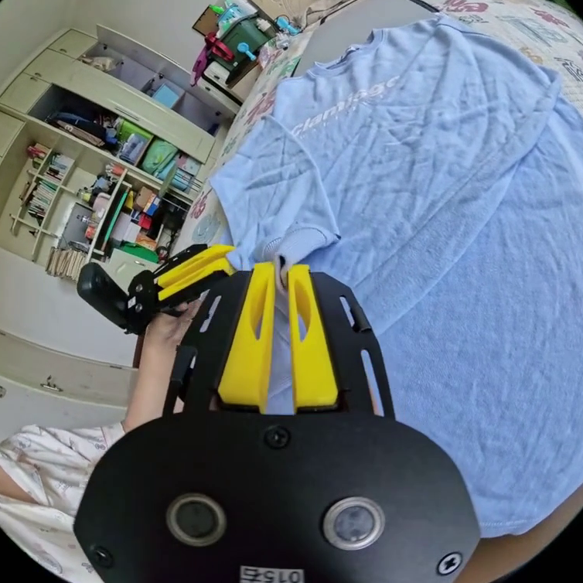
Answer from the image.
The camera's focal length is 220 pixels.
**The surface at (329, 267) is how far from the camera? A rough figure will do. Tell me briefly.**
It's 0.2m away.

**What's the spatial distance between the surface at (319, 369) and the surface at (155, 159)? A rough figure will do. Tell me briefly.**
I get 2.8m.

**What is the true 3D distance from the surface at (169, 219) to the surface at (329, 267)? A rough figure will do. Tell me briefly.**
~2.6m

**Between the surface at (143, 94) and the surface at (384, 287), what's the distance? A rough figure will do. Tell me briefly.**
About 3.1m, straight-line.

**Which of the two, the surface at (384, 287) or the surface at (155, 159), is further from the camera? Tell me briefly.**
The surface at (155, 159), by depth.

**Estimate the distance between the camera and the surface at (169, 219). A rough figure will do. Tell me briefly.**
Somewhere near 2.2m.

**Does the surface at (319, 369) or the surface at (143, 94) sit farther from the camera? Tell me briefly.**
The surface at (143, 94) sits farther back.

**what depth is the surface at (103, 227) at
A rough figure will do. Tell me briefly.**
Its depth is about 1.7m.

